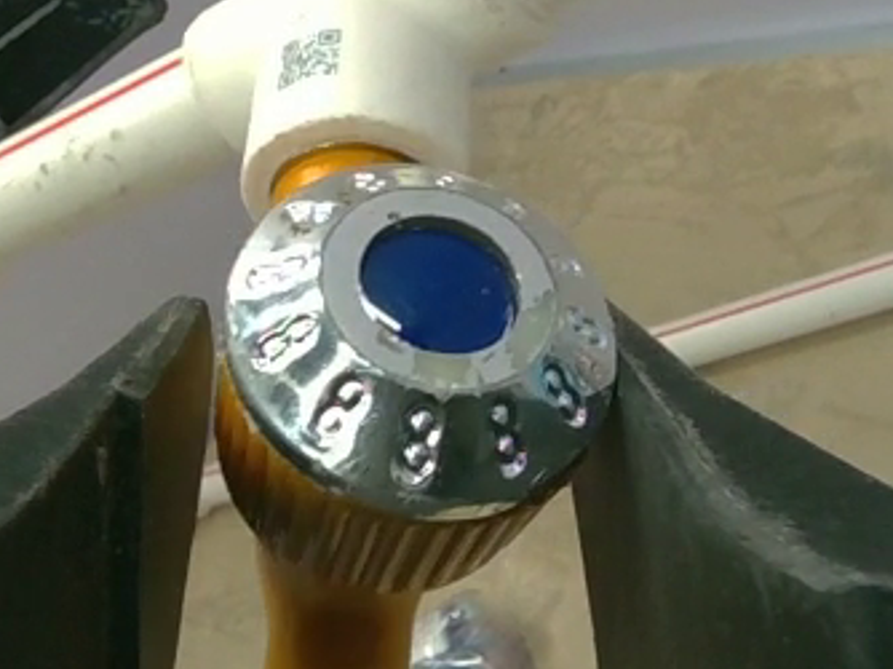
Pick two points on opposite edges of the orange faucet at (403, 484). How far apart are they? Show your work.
Real size ≈ 3.2 cm
Edge pixels: (228, 484), (562, 484)
Size in the image = 562 - 228 = 334 px
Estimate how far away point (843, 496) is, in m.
0.084
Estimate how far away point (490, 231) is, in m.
0.114
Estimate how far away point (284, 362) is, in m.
0.104
